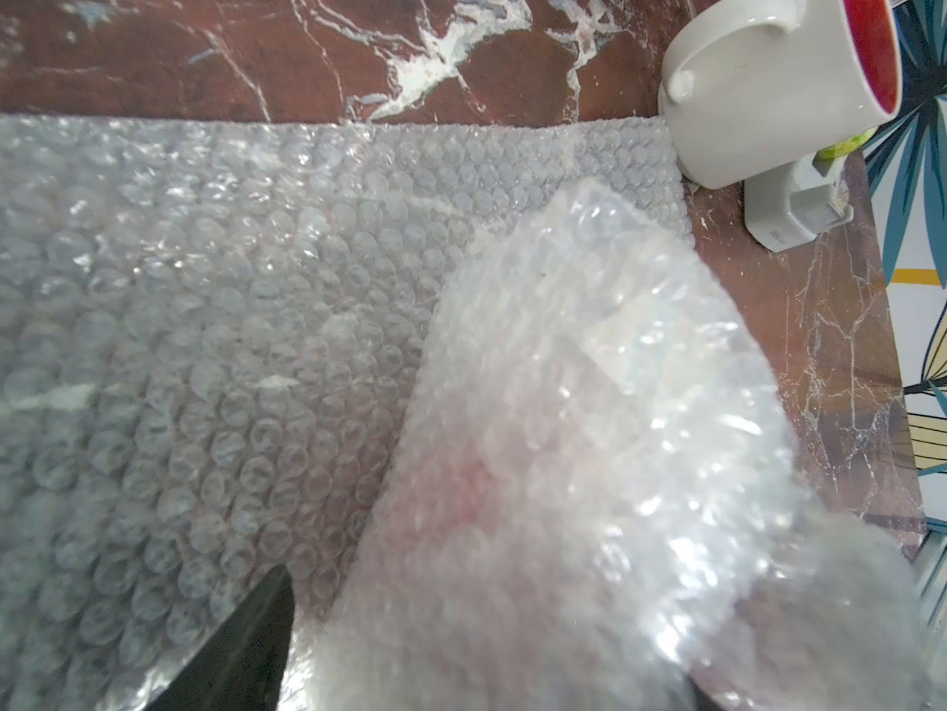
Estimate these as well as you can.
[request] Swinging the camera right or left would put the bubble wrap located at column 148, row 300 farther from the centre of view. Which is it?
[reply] right
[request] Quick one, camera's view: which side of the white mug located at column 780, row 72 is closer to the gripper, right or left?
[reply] left
